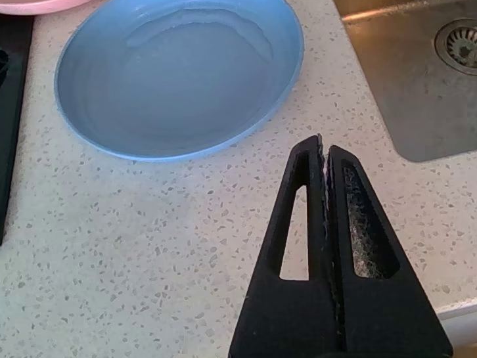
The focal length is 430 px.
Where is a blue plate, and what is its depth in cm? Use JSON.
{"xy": [180, 62], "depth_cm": 37.6}
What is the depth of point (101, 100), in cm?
35.0
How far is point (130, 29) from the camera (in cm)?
39.1
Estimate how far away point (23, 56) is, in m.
0.390
